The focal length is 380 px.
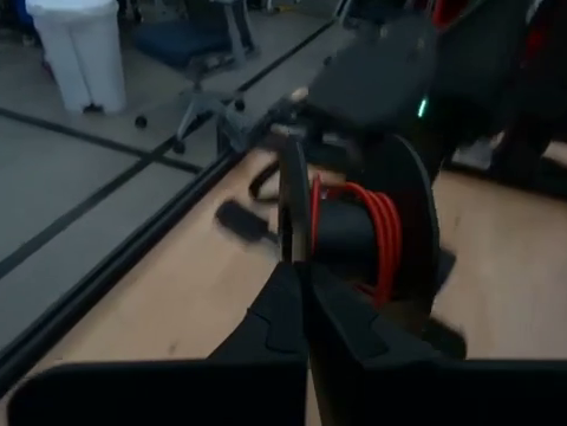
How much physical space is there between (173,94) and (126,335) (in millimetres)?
2520

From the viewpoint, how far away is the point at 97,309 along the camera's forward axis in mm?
343

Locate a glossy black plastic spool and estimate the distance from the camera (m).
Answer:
[408,231], 0.121 m

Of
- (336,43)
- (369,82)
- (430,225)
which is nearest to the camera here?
(430,225)

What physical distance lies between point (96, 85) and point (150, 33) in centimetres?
56.4

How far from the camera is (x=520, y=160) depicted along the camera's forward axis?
522 mm

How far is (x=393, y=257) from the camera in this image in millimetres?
123

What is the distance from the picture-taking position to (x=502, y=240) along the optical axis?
45.5 cm

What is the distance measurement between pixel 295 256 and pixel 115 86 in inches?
99.43

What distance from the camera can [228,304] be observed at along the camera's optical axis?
35.8 cm

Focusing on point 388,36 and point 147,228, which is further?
point 147,228

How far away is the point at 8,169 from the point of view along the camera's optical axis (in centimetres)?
181.4

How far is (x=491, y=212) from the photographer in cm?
49.7

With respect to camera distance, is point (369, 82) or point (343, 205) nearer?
point (343, 205)

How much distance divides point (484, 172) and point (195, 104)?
74.43 inches

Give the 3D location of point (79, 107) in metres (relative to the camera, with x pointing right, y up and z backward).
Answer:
(-1.267, 0.657, -2.331)

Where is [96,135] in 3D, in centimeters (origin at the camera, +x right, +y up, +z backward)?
(-105.3, 43.4, -211.2)

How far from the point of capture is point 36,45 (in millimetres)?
3175
